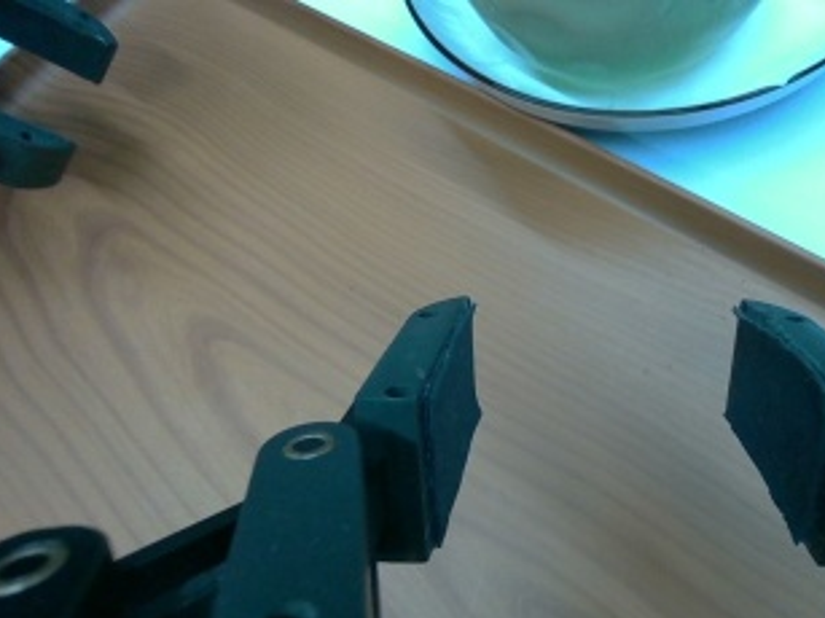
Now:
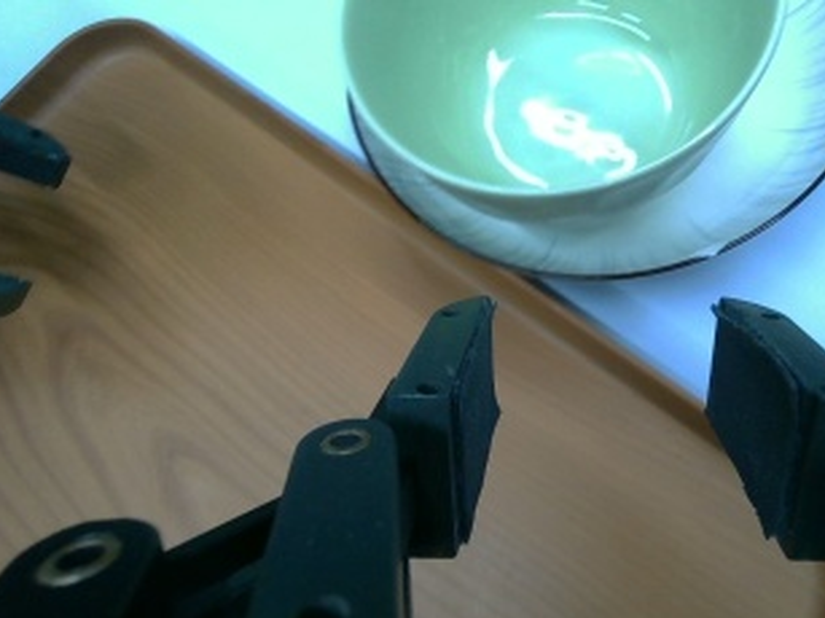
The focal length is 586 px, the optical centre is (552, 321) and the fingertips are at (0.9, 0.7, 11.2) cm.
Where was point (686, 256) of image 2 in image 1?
[754, 87]
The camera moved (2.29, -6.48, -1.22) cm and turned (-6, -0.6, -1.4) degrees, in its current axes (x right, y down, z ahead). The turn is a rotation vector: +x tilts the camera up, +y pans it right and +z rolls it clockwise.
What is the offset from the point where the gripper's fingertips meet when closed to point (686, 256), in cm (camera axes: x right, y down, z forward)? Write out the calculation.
Match in image 1: (754, 87)
Lens distortion: small
Without the rotation = (754, 87) rotated by (6, 0.6, 1.4) degrees = (778, 17)
Shift in y = 17 - 256 = -239 px
Pixels from centre = 17 - 321 = -304 px
Depth = (focal length * move down - pixels from centre * move ahead) / shift = (586 * (-6.48) - (-304) * (-1.22)) / (-239) = (-3797.28 - 370.88) / (-239) = -4168.16 / (-239) = 17.4 cm
Right of the camera = (x - centre x) * depth / focal length = (686 - 552) * 17.4 / 586 = 4.0 cm
Down from the camera = (y - centre y) * depth / focal length = (256 - 321) * 17.4 / 586 = -1.9 cm
From the fingertips = (right, down, depth) - fingertips = (4.0, -1.9, 17.4) - (0.9, 0.7, 11.2) = (3.1, -2.6, 6.2) cm
Between the fingers? no
